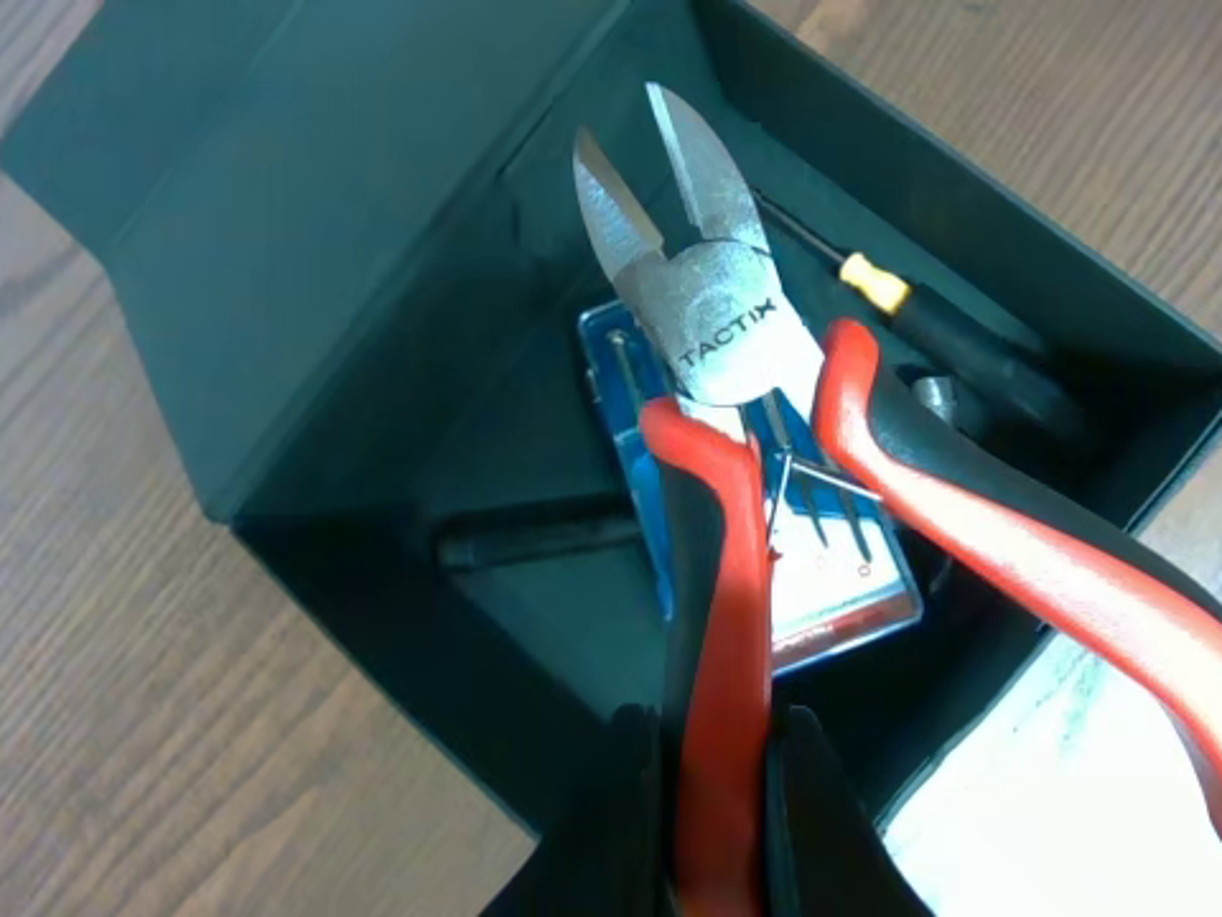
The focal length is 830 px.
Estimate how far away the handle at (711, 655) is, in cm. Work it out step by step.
Actual size: about 1.1 cm
Opposite edges: (667, 659), (769, 651)
Size in the image = sqrt((769 - 667)^2 + (659 - 651)^2) = 102 px
Depth = focal length * actual size / size in the image = 830 * 1.1 / 102 = 9.0 cm
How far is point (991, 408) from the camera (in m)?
0.26
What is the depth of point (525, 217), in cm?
24.5
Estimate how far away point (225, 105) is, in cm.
31.7
